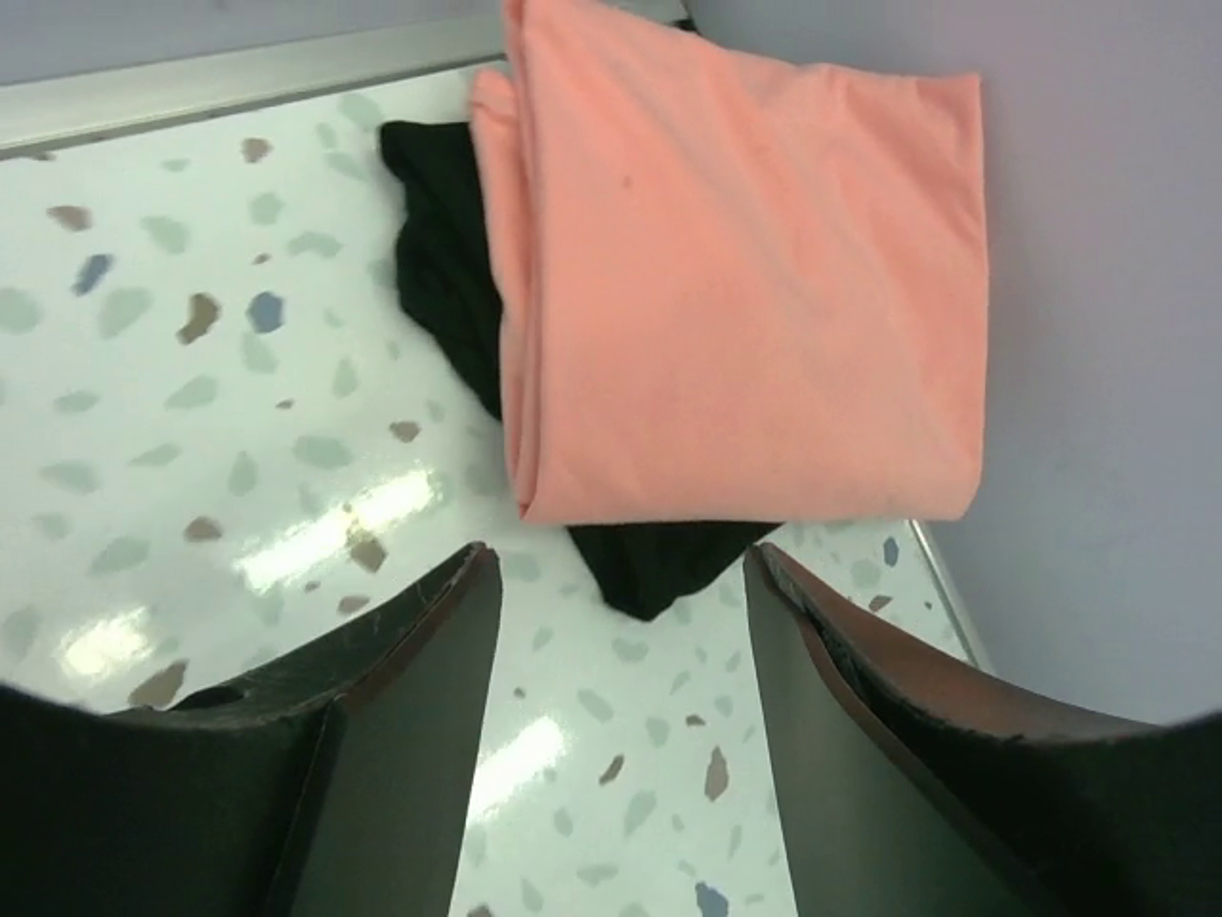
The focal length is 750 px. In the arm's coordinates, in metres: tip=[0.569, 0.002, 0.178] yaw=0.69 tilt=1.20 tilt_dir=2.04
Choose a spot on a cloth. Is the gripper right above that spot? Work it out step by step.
Cloth: at (739, 258)
Where the gripper would land: (422, 615)
Gap right in the picture ≈ 0.102 m
Gap up in the picture ≈ 0.143 m
Picture right, in the arm's axes = (cos(yaw), sin(yaw)) = (cos(0.69), sin(0.69)) = (0.771, 0.637)
Picture up, in the arm's axes = (-sin(yaw), cos(yaw)) = (-0.637, 0.771)
Move = gap right × picture right + gap up × picture up = 0.102 × (0.771, 0.637) + 0.143 × (-0.637, 0.771) = (-0.012, 0.175) m
New position = tip + move = (0.569, 0.002) + (-0.012, 0.175) = (0.557, 0.177) m
Distance to move = √((-0.012)² + 0.175²) = 0.175 m
Lined up (within 0.02 m)? 0.175 ≥ 0.02, so no
